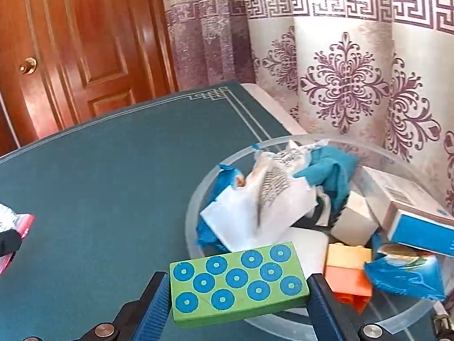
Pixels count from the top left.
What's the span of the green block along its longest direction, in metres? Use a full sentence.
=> Measured end to end, the green block is approximately 0.059 metres.
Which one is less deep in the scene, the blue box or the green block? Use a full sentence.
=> In the comparison between the blue box and the green block, the closer to the camera is the green block.
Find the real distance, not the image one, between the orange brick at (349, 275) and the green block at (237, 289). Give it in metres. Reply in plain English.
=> Straight-line distance, the orange brick to the green block: 0.084 metres.
